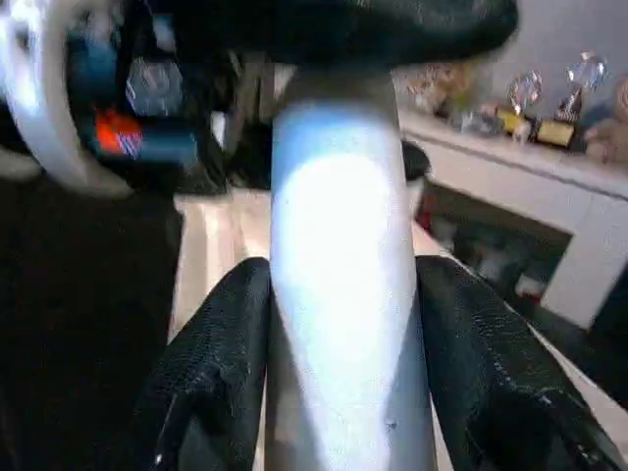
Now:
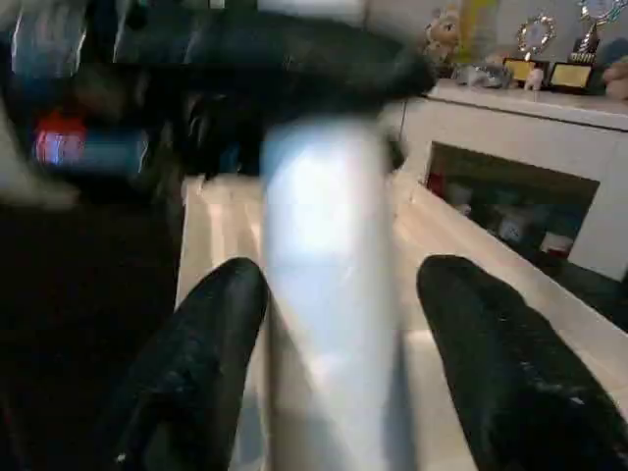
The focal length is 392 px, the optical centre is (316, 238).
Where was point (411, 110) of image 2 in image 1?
hidden
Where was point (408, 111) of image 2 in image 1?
hidden
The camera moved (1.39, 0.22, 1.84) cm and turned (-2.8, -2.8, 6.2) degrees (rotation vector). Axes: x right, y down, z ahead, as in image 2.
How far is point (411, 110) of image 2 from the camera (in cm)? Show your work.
In image 1: hidden, so can't triangulate
Depth ≈ 72.3 cm
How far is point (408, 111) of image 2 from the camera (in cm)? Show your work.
In image 1: hidden, so can't triangulate
Depth ≈ 72.7 cm
